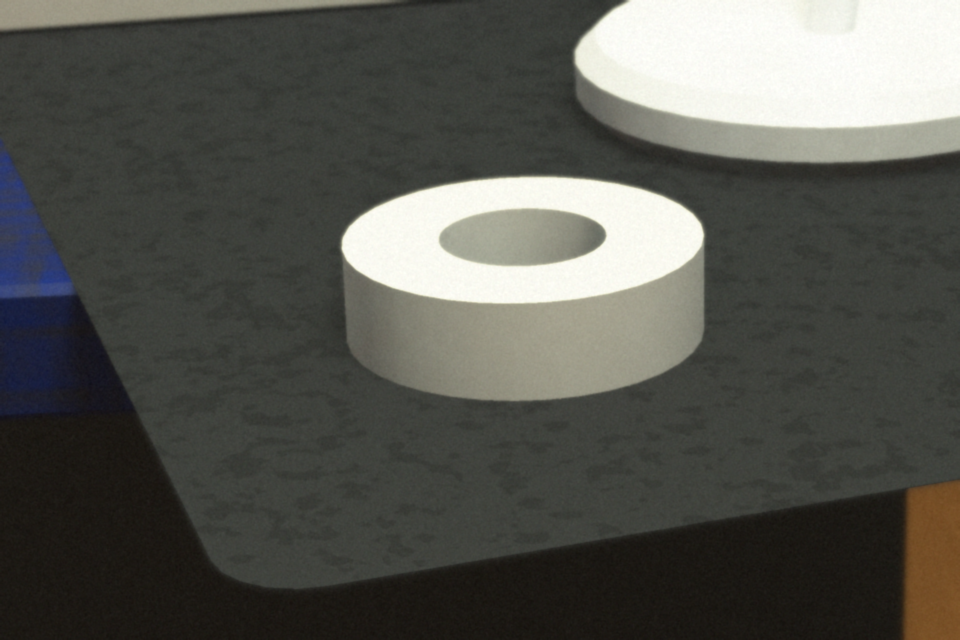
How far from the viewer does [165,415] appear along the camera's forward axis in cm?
51.6

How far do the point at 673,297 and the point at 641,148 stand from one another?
12.7 cm

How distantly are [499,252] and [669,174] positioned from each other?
0.083m

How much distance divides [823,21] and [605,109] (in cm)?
5.7

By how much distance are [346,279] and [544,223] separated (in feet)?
0.145

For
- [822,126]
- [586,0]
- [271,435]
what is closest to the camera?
[271,435]

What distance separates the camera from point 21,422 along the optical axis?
1478 millimetres

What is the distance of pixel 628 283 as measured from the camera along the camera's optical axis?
0.517 metres

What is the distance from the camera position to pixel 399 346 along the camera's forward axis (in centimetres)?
52.3

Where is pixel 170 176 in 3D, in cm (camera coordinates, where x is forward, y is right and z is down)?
(64.0, -6.9, -3.2)

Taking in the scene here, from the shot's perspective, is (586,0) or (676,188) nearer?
(676,188)

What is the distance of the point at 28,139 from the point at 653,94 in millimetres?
148

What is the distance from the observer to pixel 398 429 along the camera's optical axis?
0.507m

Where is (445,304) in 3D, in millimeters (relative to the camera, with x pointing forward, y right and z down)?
(513, -6, -3)

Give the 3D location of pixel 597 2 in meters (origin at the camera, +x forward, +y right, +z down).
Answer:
(0.761, 0.031, -0.085)

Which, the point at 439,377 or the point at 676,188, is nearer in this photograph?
the point at 439,377

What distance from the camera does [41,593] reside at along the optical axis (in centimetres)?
151.5

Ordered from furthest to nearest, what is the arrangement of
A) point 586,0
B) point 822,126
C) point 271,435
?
point 586,0 → point 822,126 → point 271,435

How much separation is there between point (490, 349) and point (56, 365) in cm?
11.4

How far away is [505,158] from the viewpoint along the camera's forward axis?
644mm

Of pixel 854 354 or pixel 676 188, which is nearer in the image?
pixel 854 354

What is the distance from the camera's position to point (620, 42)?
0.663 meters

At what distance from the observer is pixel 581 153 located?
0.645 m
